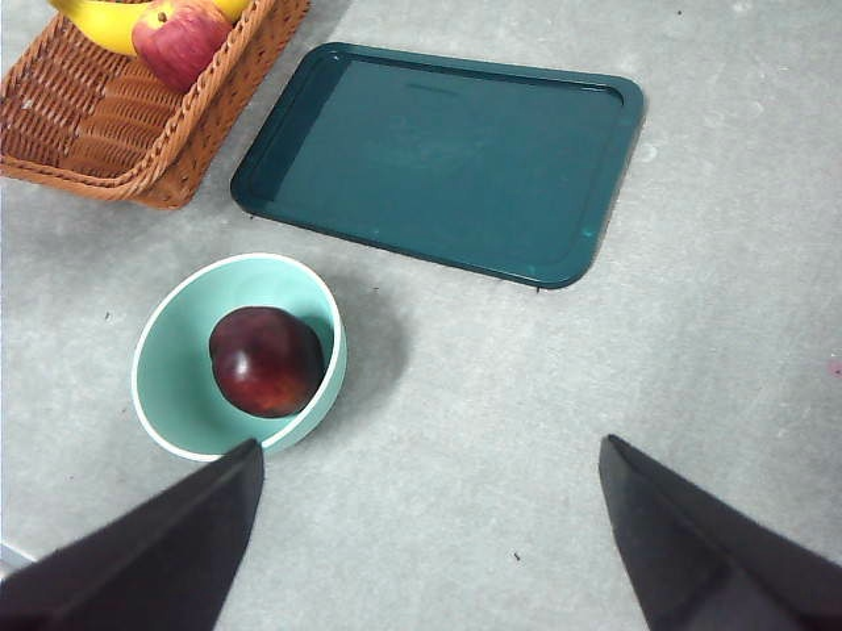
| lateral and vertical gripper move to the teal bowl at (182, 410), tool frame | Left: 145 millimetres, down: 105 millimetres. |
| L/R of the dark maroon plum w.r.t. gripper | Left. |
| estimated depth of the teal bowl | 345 millimetres. |
